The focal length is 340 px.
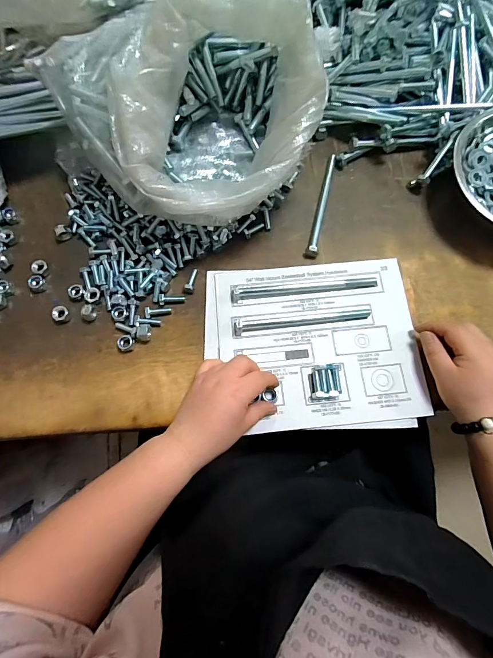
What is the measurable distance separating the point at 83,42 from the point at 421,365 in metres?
0.51

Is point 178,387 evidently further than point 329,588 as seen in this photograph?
Yes

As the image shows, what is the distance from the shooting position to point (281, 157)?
353 mm

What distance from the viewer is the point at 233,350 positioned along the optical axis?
1.268 feet

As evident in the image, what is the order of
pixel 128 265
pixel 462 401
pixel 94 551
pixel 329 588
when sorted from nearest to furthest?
pixel 329 588 → pixel 94 551 → pixel 462 401 → pixel 128 265

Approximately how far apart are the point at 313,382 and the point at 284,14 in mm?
351

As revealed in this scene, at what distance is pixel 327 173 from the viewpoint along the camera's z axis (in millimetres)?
461

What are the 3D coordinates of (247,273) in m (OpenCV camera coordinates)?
(0.001, -0.068, 0.416)

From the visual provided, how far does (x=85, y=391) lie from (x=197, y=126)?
33.7cm

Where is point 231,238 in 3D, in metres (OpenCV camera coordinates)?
(-0.020, -0.117, 0.435)

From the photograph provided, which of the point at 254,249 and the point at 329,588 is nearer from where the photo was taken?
the point at 329,588

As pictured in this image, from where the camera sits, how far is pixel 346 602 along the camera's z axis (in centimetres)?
17.3

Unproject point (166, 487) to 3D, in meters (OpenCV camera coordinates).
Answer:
(-0.069, 0.135, 0.287)

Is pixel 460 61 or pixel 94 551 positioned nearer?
pixel 94 551

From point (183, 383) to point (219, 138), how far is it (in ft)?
0.97

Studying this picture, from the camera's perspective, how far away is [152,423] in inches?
14.62

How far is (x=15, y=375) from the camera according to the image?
39.1cm

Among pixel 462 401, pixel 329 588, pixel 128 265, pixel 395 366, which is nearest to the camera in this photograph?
pixel 329 588

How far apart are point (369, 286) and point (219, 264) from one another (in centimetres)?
18.5

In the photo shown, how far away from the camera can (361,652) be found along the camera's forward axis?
15.0 centimetres

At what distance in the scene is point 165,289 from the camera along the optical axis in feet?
1.35

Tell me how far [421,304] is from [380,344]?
0.269 feet

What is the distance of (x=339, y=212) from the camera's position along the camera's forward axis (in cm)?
44.9
